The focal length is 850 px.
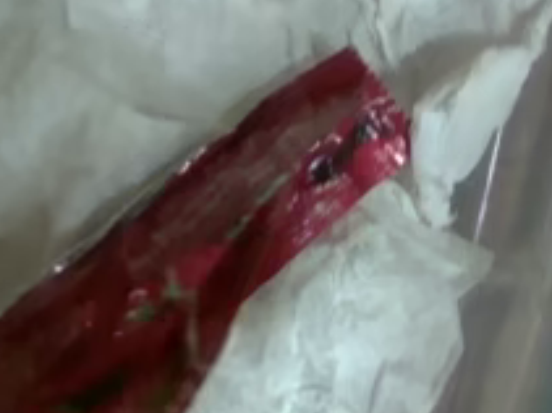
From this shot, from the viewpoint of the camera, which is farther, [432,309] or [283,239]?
[432,309]

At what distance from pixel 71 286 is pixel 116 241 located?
13mm

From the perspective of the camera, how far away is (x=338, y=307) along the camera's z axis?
0.704 feet

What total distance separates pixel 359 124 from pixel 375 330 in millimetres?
61

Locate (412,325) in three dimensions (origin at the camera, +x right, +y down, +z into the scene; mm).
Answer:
(35, 30, 221)

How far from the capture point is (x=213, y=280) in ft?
0.576

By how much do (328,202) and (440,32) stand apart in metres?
0.046

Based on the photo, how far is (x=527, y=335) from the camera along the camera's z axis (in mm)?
226

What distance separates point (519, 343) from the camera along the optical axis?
227 mm

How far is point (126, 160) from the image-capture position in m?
0.184

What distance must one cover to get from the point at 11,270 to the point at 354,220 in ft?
0.259

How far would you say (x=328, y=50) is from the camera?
7.22 inches

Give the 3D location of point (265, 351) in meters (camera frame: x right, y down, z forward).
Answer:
(-0.002, 0.035, 0.213)

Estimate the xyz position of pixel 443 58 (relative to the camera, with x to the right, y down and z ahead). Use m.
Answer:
(0.038, -0.034, 0.190)

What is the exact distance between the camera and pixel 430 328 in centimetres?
22.2

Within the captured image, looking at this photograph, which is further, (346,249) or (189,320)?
(346,249)

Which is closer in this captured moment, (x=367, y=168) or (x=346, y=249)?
(x=367, y=168)

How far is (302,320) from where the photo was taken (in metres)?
0.213

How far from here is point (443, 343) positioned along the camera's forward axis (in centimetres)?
22.5

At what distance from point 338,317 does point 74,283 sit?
0.068 m
